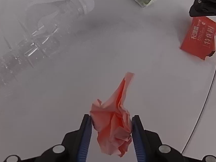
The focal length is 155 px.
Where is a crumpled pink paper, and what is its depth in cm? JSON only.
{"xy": [112, 121], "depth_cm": 10.2}
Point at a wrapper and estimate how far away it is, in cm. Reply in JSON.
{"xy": [201, 38], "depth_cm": 18.4}
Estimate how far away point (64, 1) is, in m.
0.152
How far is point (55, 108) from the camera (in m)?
0.161
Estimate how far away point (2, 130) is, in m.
0.148
